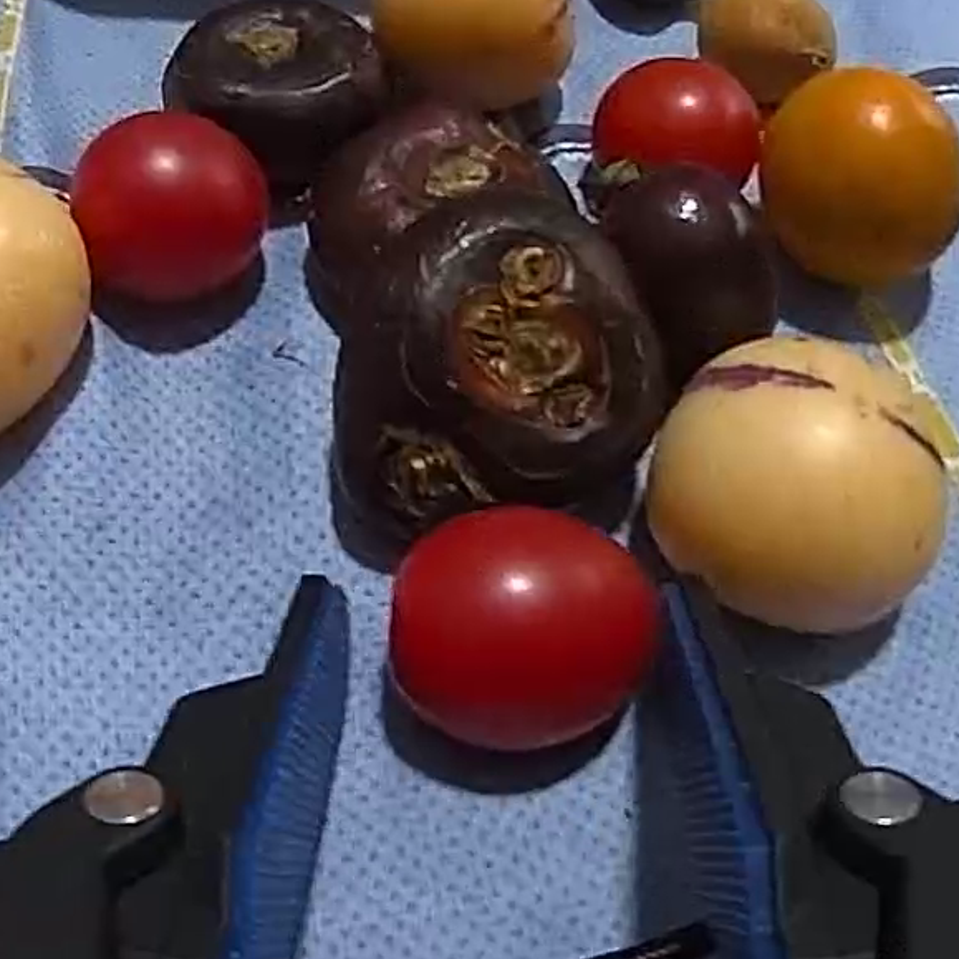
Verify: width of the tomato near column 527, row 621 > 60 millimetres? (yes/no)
no
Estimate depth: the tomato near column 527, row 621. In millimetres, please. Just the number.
108
